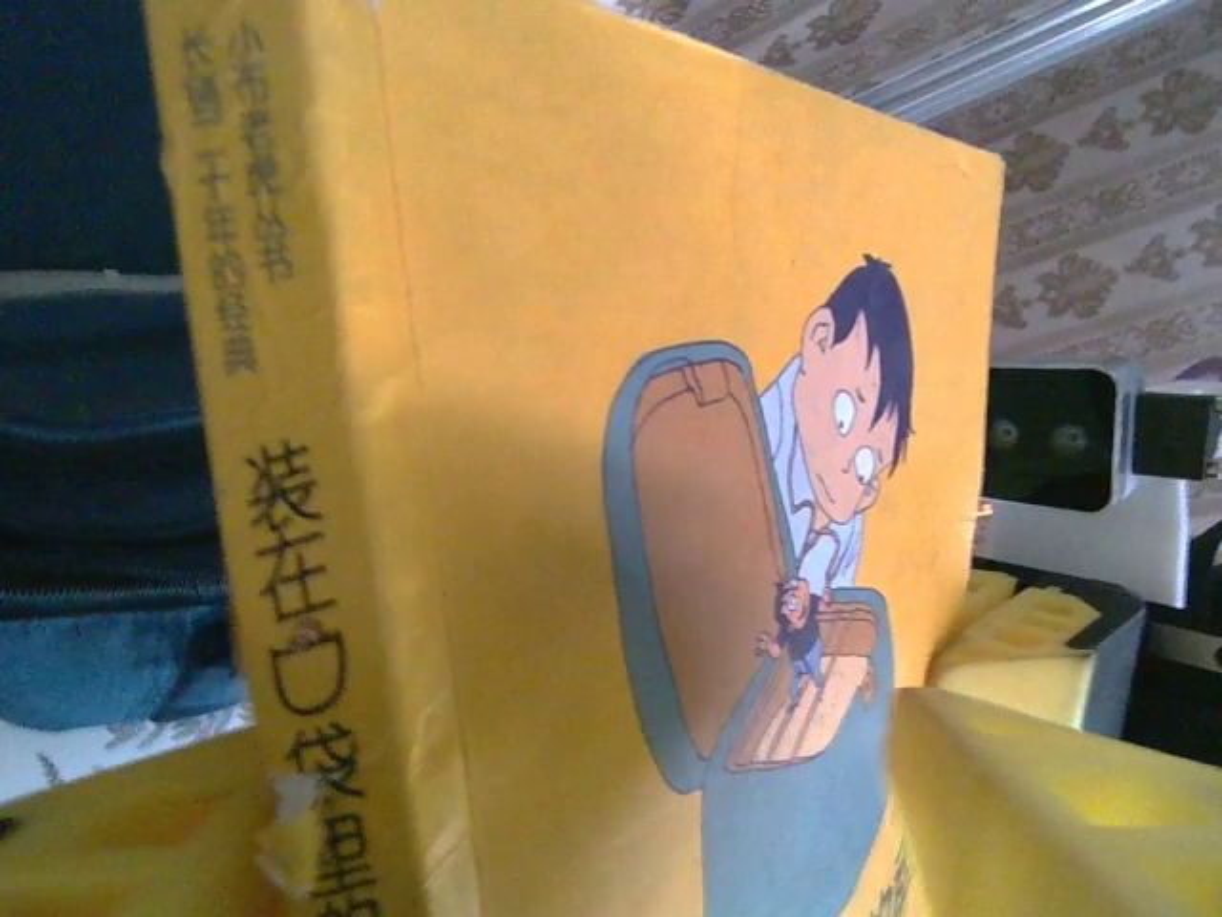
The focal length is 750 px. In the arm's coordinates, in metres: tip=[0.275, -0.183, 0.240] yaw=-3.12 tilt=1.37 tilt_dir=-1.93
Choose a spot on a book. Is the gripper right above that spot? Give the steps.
Book: pixel (516, 459)
Going straight down, the gripper lands at: (631, 731)
Gap right in the image ≈ -0.043 m
Gap up in the image ≈ 0.010 m
Image right, in the arm's axes = (cos(yaw), sin(yaw)) = (cos(-3.12), sin(-3.12)) = (-1.000, -0.022)
Image up, in the arm's axes = (-sin(yaw), cos(yaw)) = (0.022, -1.000)
Move = gap right × image right + gap up × image up = -0.043 × (-1.000, -0.022) + 0.010 × (0.022, -1.000) = (0.043, -0.009) m
New position = tip + move = (0.275, -0.183) + (0.043, -0.009) = (0.318, -0.192) m
Length of the move = √(0.043² + (-0.009)²) = 0.044 m
Lined up (within 0.02 m)? 0.044 ≥ 0.02, so no
